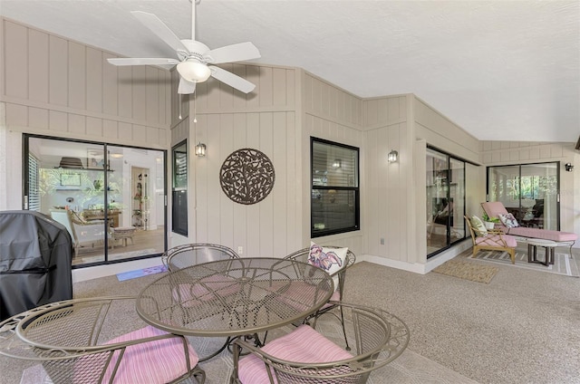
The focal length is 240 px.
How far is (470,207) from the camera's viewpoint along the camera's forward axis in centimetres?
651

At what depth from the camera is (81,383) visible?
3.72 ft

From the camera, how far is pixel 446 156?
518cm

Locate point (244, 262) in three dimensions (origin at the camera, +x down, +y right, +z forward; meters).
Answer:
(0.72, -0.47, 2.48)

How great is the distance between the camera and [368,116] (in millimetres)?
4812

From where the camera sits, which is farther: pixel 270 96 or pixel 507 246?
pixel 507 246

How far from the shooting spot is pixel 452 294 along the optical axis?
3273mm

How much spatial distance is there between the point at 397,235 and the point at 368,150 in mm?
1694

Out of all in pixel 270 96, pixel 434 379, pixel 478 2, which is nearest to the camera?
pixel 434 379

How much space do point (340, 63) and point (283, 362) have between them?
11.9 ft

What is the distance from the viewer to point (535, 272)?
4176mm

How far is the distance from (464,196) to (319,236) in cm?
444

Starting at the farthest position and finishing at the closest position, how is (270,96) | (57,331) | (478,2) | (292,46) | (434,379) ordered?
(270,96), (292,46), (478,2), (434,379), (57,331)

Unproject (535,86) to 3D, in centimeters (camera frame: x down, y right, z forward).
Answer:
(-149, 346, 344)

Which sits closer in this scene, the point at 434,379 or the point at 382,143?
the point at 434,379

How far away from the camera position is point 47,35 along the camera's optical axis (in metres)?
3.54

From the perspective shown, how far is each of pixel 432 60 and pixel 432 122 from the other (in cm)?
199

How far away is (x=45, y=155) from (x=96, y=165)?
0.63 meters

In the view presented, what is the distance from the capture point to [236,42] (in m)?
3.12

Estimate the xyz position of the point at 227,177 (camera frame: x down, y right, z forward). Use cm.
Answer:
(-22, -100, 387)

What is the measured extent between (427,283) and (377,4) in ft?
12.0

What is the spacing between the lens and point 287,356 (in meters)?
1.40
